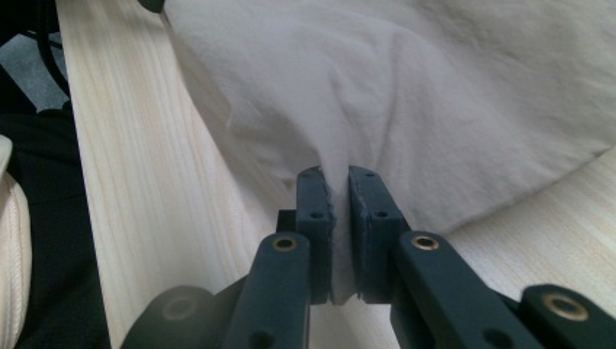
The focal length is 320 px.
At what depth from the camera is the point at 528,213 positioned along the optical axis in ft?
0.447

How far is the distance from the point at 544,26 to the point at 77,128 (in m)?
0.277

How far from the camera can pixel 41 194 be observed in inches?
8.72

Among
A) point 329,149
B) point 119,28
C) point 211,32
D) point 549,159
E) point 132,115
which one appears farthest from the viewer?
point 119,28

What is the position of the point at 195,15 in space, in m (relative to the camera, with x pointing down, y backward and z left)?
(-0.089, -0.175, 0.062)

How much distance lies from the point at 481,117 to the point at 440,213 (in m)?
0.064

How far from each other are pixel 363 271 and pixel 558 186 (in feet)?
0.362

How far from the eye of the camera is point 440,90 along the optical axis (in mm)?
165

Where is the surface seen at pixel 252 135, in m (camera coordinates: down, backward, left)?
(-0.017, -0.144, 0.025)

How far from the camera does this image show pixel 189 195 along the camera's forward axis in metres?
0.158

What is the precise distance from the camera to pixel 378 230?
0.077 meters

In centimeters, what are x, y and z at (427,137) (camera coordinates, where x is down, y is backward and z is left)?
(-1.8, -15.2, -5.8)

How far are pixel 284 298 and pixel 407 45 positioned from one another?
0.165 m

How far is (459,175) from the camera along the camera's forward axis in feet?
0.454

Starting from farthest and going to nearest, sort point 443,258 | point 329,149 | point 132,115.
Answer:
1. point 132,115
2. point 329,149
3. point 443,258

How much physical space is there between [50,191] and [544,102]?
318mm

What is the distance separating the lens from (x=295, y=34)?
0.174 meters

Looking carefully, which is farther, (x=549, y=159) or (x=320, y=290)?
(x=549, y=159)

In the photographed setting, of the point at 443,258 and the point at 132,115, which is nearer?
the point at 443,258

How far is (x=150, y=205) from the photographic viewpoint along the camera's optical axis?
158 mm

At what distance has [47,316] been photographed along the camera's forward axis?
7.00 inches

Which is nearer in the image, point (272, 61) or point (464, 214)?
point (464, 214)
